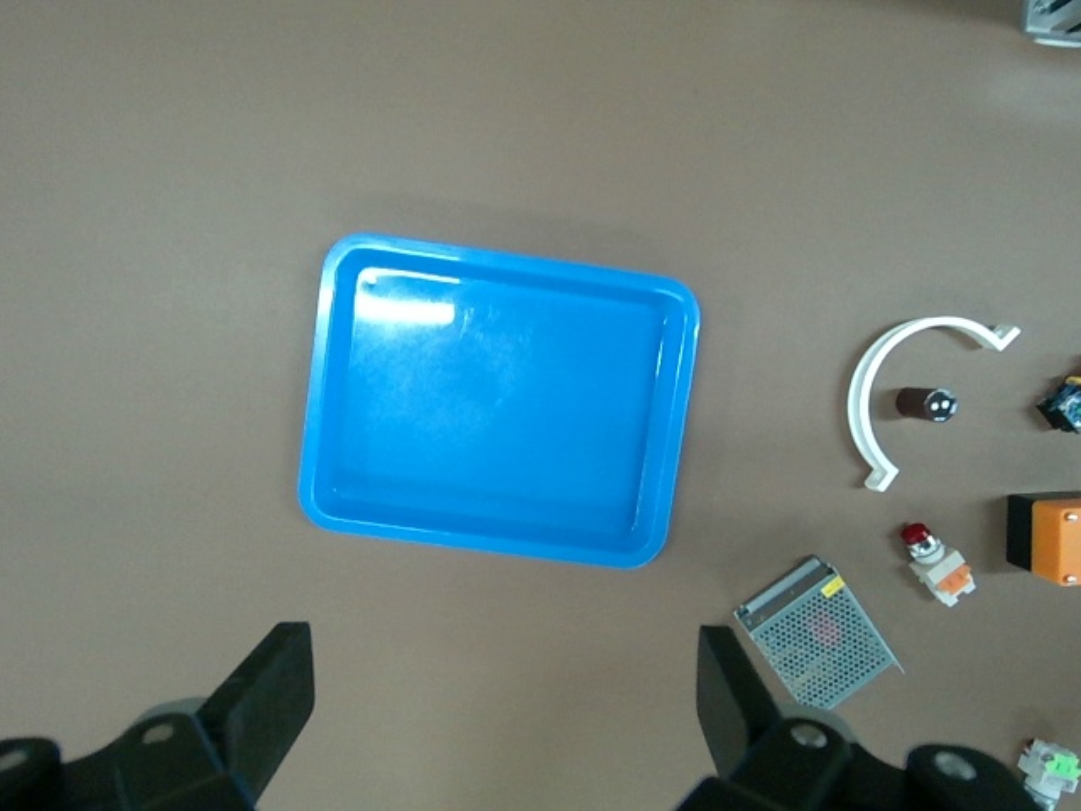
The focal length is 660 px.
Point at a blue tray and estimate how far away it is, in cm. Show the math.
Position in the image: (497, 396)
Opposite edges: (311, 376), (682, 429)
Size in pixels = √((682 - 311)² + (429 - 376)²) = 375 px
Actual size ≈ 33.1 cm
Depth = focal length × actual size / size in pixels = 660 × 33.1 / 375 = 58.3 cm
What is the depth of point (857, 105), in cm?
60.2
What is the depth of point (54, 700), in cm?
60.9
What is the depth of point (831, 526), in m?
0.636
